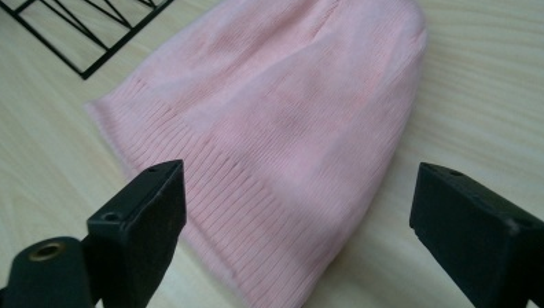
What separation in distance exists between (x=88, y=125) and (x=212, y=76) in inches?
4.51

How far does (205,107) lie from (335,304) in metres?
0.14

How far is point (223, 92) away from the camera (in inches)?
8.26

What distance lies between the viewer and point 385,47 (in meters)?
0.19

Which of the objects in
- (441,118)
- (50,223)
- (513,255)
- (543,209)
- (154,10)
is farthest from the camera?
(154,10)

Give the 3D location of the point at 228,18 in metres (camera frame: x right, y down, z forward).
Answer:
(-0.033, -0.102, 0.223)

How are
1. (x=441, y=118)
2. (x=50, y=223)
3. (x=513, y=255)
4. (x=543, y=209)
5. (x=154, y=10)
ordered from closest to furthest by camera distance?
(x=513, y=255), (x=543, y=209), (x=441, y=118), (x=50, y=223), (x=154, y=10)

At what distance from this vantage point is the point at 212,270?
0.16m

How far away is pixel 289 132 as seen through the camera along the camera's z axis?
182 mm

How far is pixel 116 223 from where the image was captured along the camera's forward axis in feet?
0.20

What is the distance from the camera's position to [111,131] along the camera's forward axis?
22.0cm

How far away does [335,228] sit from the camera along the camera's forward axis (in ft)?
0.51

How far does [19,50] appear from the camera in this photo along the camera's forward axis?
1.045 feet

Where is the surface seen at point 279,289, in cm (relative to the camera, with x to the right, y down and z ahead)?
(0.4, 6.7, 14.7)

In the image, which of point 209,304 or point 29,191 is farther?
point 29,191

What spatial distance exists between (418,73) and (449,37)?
0.04 metres

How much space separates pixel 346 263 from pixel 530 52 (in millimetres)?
166

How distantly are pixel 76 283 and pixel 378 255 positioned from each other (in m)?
0.14

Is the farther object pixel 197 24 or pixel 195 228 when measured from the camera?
pixel 197 24

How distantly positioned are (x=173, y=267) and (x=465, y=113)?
19.1 cm

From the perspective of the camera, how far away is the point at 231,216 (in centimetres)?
16.7

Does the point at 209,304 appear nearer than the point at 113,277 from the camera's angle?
No

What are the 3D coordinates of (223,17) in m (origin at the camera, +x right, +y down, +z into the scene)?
(-0.037, -0.104, 0.227)
